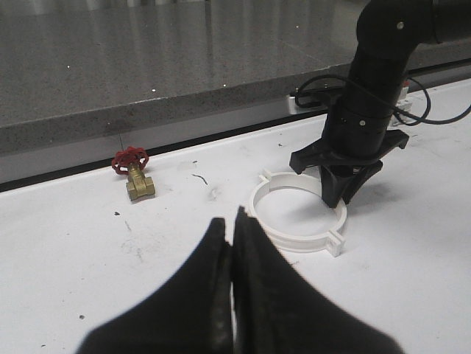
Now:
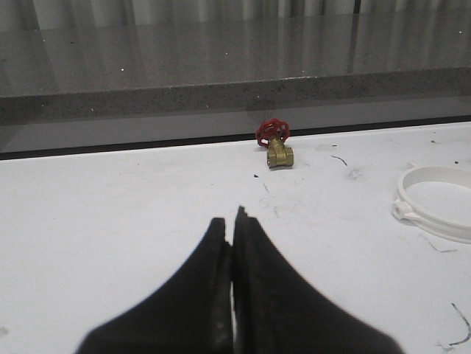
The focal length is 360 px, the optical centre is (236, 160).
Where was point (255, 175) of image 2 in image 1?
[116, 213]
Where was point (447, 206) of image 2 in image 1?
[291, 216]
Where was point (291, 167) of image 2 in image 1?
[153, 195]
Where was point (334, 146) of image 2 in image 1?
[194, 162]
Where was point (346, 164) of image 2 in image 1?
[206, 182]
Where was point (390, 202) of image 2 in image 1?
hidden
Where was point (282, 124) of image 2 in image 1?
[139, 152]
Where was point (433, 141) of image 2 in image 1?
[279, 144]
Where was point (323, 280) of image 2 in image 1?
hidden
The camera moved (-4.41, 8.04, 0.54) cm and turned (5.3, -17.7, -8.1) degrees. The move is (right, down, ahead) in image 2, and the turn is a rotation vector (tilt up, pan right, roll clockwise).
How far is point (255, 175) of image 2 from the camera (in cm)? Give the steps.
Same point in image 1: (116, 213)
Lens distortion: small
Without the rotation = (116, 213) rotated by (-5.3, 17.7, 8.1) degrees = (222, 235)
Parallax in y = 235 - 175 = 60 px
Pixels from centre = 235 - 160 = 75 px
Depth = (focal length × move down - pixels from centre × move ahead) / parallax = (360 × 8.04 - 75 × 0.54) / 60 = (2894.4 - 40.5) / 60 = 2853.9 / 60 = 47.6 cm
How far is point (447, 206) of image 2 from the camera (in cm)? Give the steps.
Same point in image 1: (291, 216)
Lens distortion: small
Without the rotation = (291, 216) rotated by (-5.3, 17.7, 8.1) degrees = (404, 275)
Parallax in y = 275 - 206 = 69 px
Pixels from centre = 275 - 160 = 115 px
Depth = (focal length × move down - pixels from centre × move ahead) / parallax = (360 × 8.04 - 115 × 0.54) / 69 = (2894.4 - 62.1) / 69 = 2832.3 / 69 = 41.0 cm
